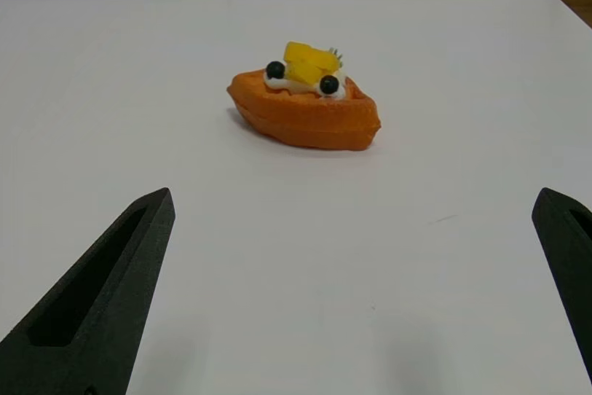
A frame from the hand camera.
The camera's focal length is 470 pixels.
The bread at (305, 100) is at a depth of 29.4 cm.
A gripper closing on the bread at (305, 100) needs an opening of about 6.8 cm.
